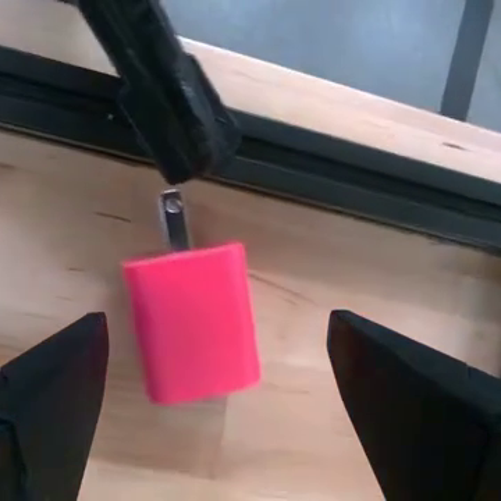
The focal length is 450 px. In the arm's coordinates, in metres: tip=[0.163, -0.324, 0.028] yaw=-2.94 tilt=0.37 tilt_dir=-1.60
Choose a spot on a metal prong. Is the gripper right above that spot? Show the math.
Metal prong: pixel (174, 223)
Where the gripper would land: (219, 319)
Offset right in the picture ~ -0.011 m
Offset up in the picture ~ 0.027 m
Picture right, in the arm's axes = (cos(yaw), sin(yaw)) = (cos(-2.94), sin(-2.94)) = (-0.980, -0.200)
Picture up, in the arm's axes = (-sin(yaw), cos(yaw)) = (0.200, -0.980)
Move = offset right * picture right + offset up * picture up = -0.011 * (-0.980, -0.200) + 0.027 * (0.200, -0.980) = (0.016, -0.024) m
Target = tip + move = (0.163, -0.324) + (0.016, -0.024) = (0.179, -0.348) m
Length of the move = sqrt(0.016**2 + (-0.024)**2) = 0.029 m
Lined up (within 0.02 m)? 0.029 >= 0.02, so no
